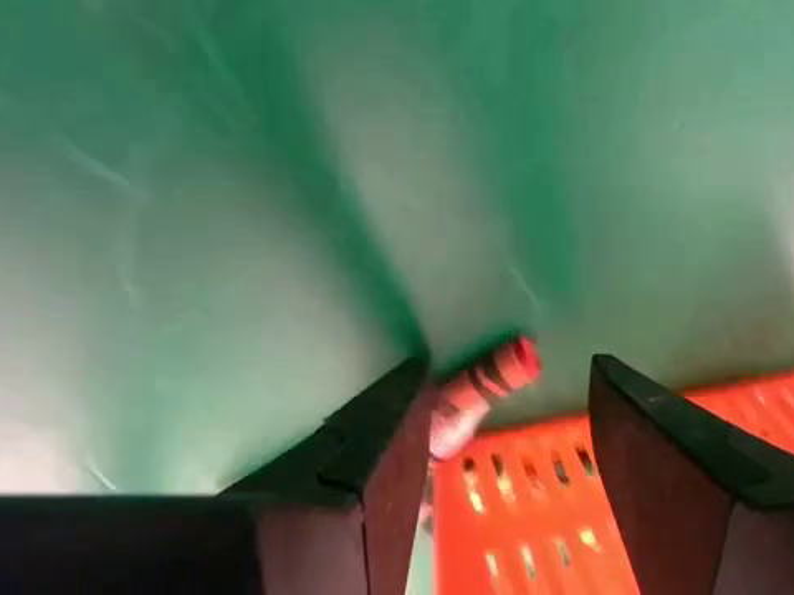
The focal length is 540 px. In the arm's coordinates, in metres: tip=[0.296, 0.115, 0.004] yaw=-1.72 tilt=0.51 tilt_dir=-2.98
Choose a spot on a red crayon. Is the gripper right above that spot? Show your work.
Red crayon: pixel (490, 372)
Spot straight below the gripper: (515, 372)
Offset right in the image ~ -0.005 m
Offset up in the image ~ 0.000 m
Image right, in the arm's axes = (cos(yaw), sin(yaw)) = (cos(-1.72), sin(-1.72)) = (-0.149, -0.989)
Image up, in the arm's axes = (-sin(yaw), cos(yaw)) = (0.989, -0.149)
Move = offset right * image right + offset up * image up = -0.005 * (-0.149, -0.989) + 0.000 * (0.989, -0.149) = (0.001, 0.005) m
Goal = tip + move = (0.296, 0.115) + (0.001, 0.005) = (0.297, 0.120) m
Length of the move = sqrt(0.001**2 + 0.005**2) = 0.005 m
Lined up (within 0.02 m)? 0.005 < 0.02, so yes
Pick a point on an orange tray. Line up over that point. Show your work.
Orange tray: pixel (783, 414)
Spot straight below the gripper: (515, 372)
Offset right in the image ~ 0.076 m
Offset up in the image ~ -0.035 m
Image right, in the arm's axes = (cos(yaw), sin(yaw)) = (cos(-1.72), sin(-1.72)) = (-0.149, -0.989)
Image up, in the arm's axes = (-sin(yaw), cos(yaw)) = (0.989, -0.149)
Move = offset right * image right + offset up * image up = 0.076 * (-0.149, -0.989) + (-0.035) * (0.989, -0.149) = (-0.046, -0.070) m
Goal = tip + move = (0.296, 0.115) + (-0.046, -0.070) = (0.250, 0.045) m
Length of the move = sqrt((-0.046)**2 + (-0.070)**2) = 0.084 m
Lined up already (within 0.02 m)? 0.084 >= 0.02, so no
